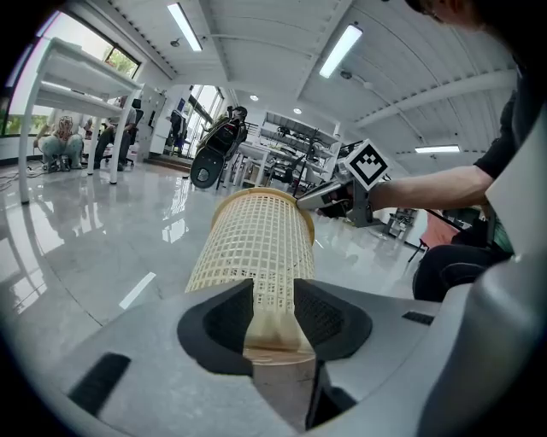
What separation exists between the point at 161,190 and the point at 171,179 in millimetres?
704

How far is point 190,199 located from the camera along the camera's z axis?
35.44 inches

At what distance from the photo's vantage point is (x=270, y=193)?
0.905ft

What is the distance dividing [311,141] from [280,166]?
0.994m

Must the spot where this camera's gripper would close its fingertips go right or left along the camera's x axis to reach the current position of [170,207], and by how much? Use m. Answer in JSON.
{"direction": "left", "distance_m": 0.605}

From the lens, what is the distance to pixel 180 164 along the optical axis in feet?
8.827

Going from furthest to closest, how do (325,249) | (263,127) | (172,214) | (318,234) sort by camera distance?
(263,127) > (318,234) > (325,249) > (172,214)

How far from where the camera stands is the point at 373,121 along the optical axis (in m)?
2.393

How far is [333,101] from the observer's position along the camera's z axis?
252.0 centimetres

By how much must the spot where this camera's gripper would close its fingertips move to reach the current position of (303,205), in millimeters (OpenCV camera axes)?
(56, -78, 157)

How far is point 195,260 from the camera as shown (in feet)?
1.165

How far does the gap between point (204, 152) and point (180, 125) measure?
3.845m

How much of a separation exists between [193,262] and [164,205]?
0.541 meters

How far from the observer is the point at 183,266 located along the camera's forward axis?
0.313 metres

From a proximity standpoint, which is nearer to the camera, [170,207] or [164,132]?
[170,207]

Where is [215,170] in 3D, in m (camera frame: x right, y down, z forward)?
(-0.651, -0.530, 1.357)

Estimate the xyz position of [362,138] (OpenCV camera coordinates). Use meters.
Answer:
(2.825, -2.469, 3.235)

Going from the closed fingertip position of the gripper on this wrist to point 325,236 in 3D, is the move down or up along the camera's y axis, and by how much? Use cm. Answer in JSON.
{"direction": "down", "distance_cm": 12.2}

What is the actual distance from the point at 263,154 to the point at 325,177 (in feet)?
6.908

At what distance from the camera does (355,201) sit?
21.9 cm

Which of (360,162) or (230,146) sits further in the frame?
(230,146)

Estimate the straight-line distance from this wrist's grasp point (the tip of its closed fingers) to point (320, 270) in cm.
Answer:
48.7

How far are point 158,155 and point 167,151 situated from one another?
80.3 centimetres

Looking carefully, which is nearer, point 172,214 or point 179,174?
point 172,214

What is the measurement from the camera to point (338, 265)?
0.611 metres

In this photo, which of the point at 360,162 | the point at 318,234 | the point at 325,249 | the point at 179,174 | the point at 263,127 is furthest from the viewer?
the point at 263,127

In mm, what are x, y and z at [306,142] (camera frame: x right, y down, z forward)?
(756, -1702, 2659)
